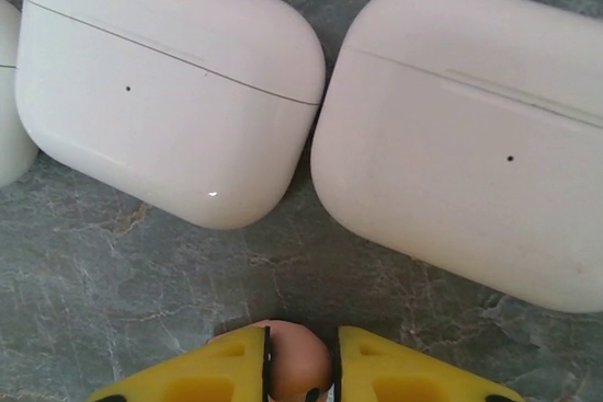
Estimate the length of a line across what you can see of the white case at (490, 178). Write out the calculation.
True span: about 4.3 cm
Edge pixels: (463, 277), (540, 5)
Span in the image = sqrt((540 - 463)^2 + (277 - 5)^2) = 283 px
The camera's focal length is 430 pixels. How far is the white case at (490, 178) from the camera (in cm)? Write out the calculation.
Depth = focal length * true span / span in the image = 430 * 4.3 / 283 = 6.5 cm
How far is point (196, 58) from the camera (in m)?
0.070
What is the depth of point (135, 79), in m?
0.074
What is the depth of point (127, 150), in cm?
7.8
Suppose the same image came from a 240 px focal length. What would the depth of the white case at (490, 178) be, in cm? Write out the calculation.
Depth = focal length * true span / span in the image = 240 * 4.3 / 283 = 3.6 cm
